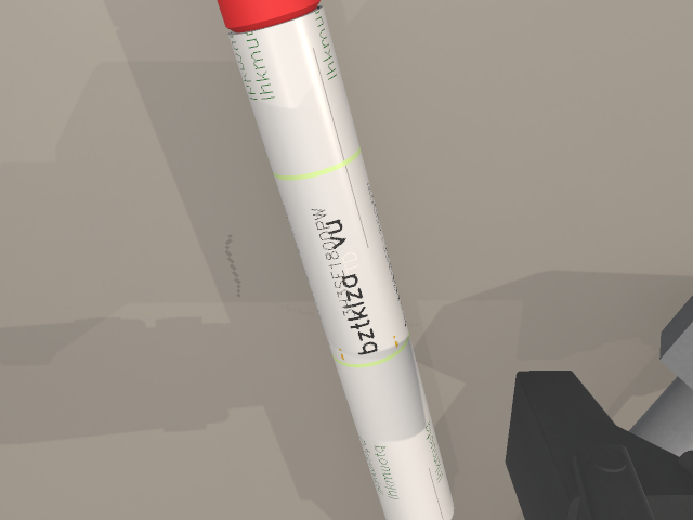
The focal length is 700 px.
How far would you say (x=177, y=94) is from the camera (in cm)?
11.4

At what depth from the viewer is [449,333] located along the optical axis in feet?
0.446

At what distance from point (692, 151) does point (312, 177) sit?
0.067m

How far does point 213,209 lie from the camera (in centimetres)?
12.3

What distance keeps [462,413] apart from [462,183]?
5.1cm

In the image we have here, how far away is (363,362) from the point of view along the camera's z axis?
0.397 ft

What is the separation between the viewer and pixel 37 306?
131mm

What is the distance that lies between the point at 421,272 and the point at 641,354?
4.9cm

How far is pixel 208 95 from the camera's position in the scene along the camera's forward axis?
0.114m

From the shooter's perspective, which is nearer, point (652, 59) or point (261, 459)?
point (652, 59)

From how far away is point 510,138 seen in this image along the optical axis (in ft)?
0.391

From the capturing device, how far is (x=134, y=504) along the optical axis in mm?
153

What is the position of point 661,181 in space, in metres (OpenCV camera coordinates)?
(0.056, -0.014, 0.123)

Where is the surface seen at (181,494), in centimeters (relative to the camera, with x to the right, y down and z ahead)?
(-3.6, 5.1, 15.2)

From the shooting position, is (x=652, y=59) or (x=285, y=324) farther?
(x=285, y=324)
